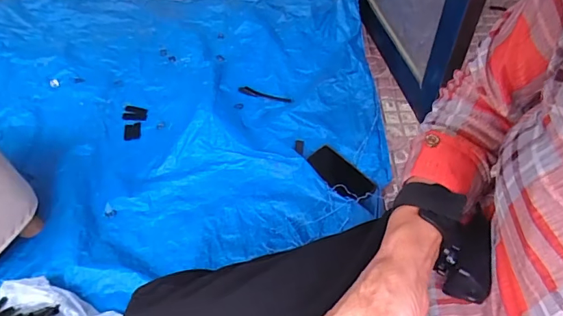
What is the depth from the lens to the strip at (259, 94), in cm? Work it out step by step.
Edge pixels: (238, 88), (290, 102)
Real size across the line of sight ≈ 13.8 cm
Size in the image = sqrt((290 - 238)^2 + (102 - 88)^2) = 54 px
Focal length ≈ 430 px
Depth = focal length * real size / size in the image = 430 * 13.8 / 54 = 109.9 cm
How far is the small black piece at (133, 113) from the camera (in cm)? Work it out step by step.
Edge pixels: (123, 112), (147, 115)
Real size across the line of sight ≈ 6.1 cm
Size in the image = sqrt((147 - 123)^2 + (115 - 112)^2) = 24 px
Depth = focal length * real size / size in the image = 430 * 6.1 / 24 = 109.3 cm
